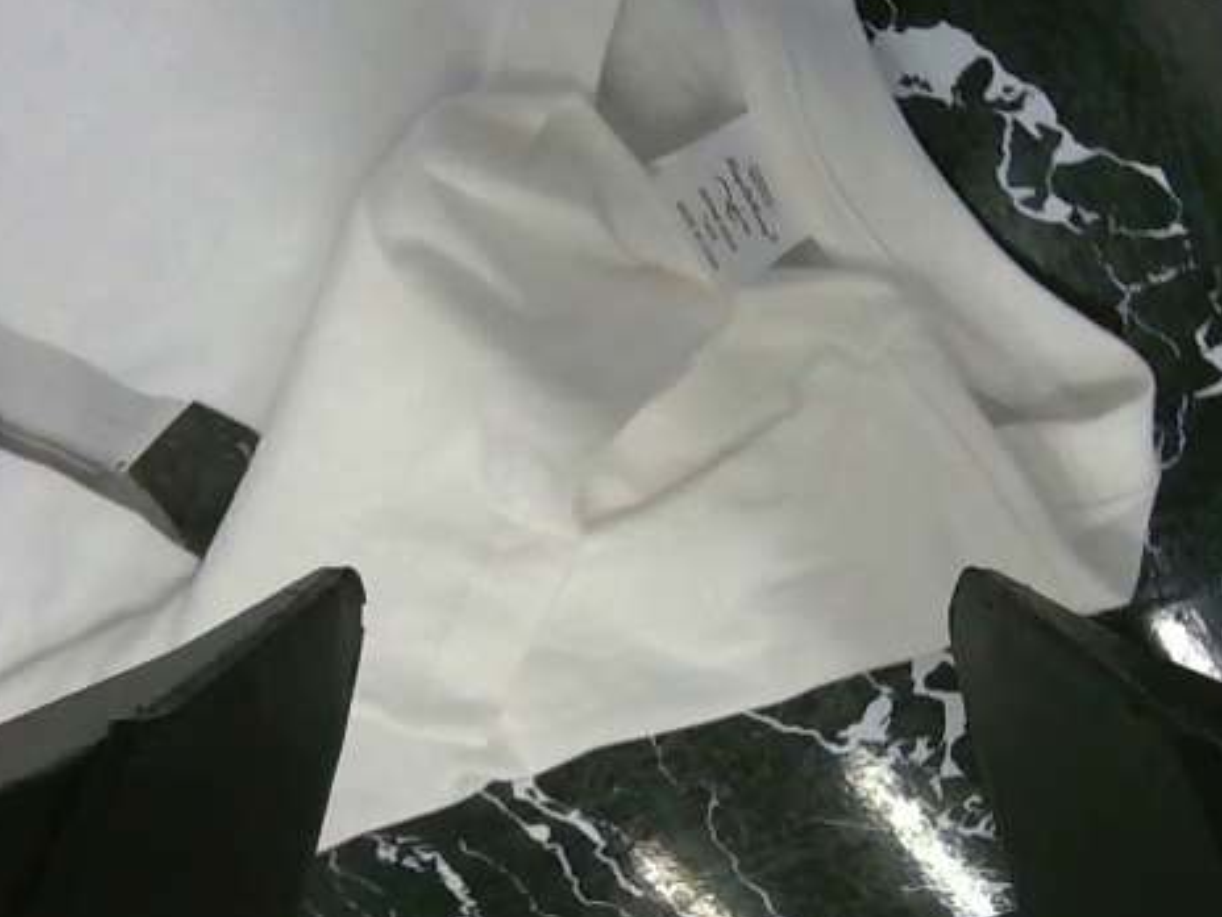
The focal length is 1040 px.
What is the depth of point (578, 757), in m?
0.31
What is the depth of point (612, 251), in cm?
22.5
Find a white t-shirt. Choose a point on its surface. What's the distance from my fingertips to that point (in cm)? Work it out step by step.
Where the fingertips would meet: pixel (653, 596), depth ~ 14.9 cm
White t-shirt: pixel (277, 114), depth ~ 22.6 cm
Forward = object depth - fingertip depth = 22.6 - 14.9 = 7.7 cm
Right of the fingertips ~ -8.4 cm
Down from the fingertips ~ -9.6 cm
Total distance = sqrt(forward**2 + right**2 + down**2) = sqrt(7.7**2 + (-8.4)**2 + (-9.6)**2) = 14.9 cm
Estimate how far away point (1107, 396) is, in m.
0.23
